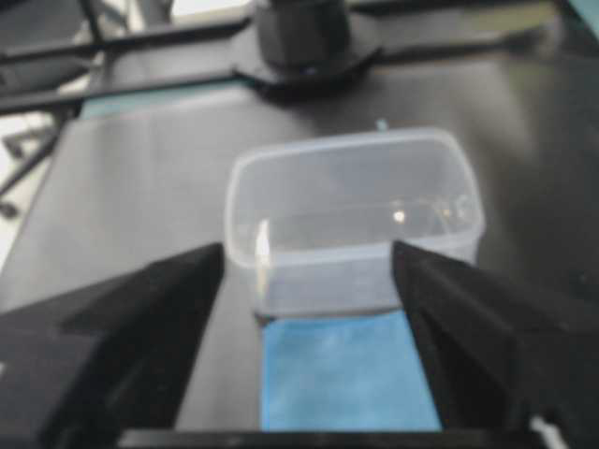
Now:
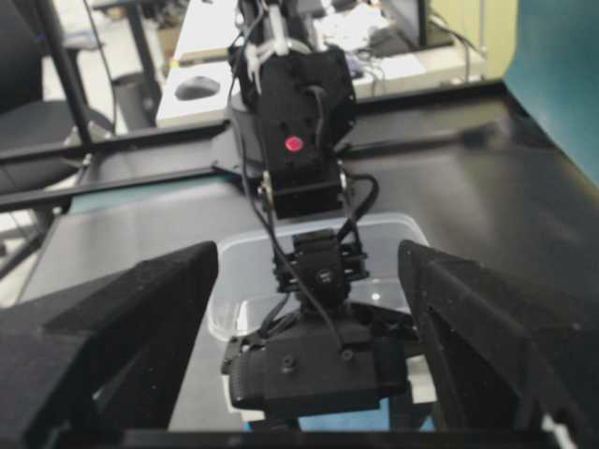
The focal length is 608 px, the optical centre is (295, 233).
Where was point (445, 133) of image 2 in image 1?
[488, 36]
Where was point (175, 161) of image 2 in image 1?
[192, 63]
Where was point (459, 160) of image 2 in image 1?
[503, 68]
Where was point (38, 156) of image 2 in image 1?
[47, 55]
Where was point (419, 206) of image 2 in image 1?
[456, 119]
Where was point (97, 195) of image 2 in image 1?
[111, 98]
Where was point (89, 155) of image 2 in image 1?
[101, 54]
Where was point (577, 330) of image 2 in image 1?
on the gripper
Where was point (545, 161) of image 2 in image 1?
[597, 71]
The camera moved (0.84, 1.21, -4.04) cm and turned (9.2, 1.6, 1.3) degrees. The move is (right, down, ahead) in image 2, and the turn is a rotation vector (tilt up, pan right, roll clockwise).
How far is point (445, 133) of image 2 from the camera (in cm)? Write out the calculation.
Match in image 1: (488, 36)
Lens distortion: small
Corrected for the turn = (488, 36) rotated by (-9.2, -1.6, -1.3) degrees = (459, 137)
Shift in x = 459 − 445 = 14 px
Pixels from centre = 459 − 295 = 164 px
Depth = (focal length × move right − pixels from centre × move ahead) / shift = (608 × 0.84 − 164 × (-4.04)) / 14 = (510.72 − (-662.56)) / 14 = 1173.28 / 14 = 83.8 cm
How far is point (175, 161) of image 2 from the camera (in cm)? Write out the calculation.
Match in image 1: (192, 63)
Lens distortion: small
Corrected for the turn = (192, 63) rotated by (-9.2, -1.6, -1.3) degrees = (175, 166)
Shift in y = 166 − 161 = 5 px, too small to triangulate
Estimated depth ≈ 88.1 cm
